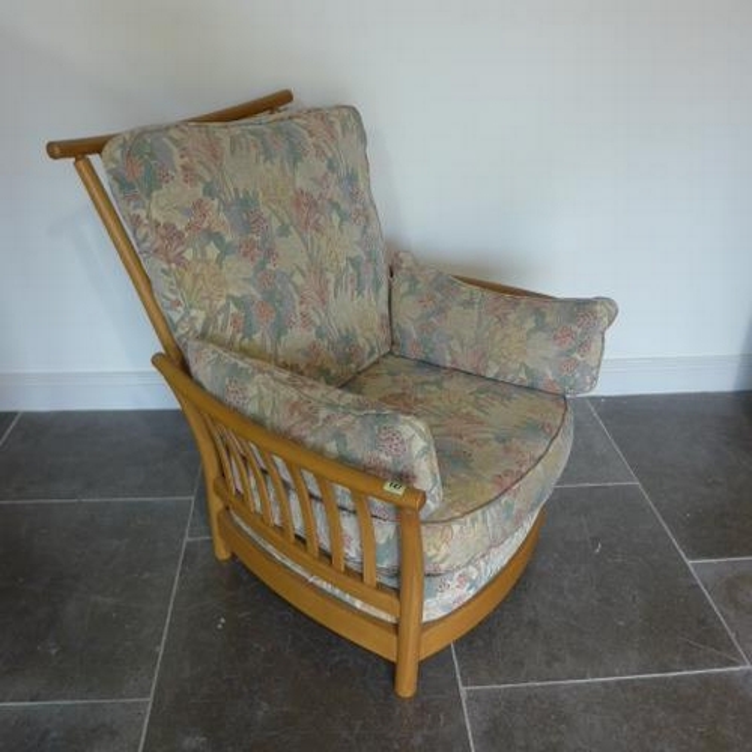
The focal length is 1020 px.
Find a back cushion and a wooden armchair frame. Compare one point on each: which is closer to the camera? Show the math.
Back cushion: at (262, 236), depth: about 193.2 cm
Wooden armchair frame: at (282, 460), depth: about 175.0 cm
Depths: 175.0 < 193.2
Answer: wooden armchair frame
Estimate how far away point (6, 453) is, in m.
2.534
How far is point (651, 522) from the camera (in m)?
2.298
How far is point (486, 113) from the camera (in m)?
2.406
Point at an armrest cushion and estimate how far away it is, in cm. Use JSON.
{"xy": [322, 421], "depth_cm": 167.6}
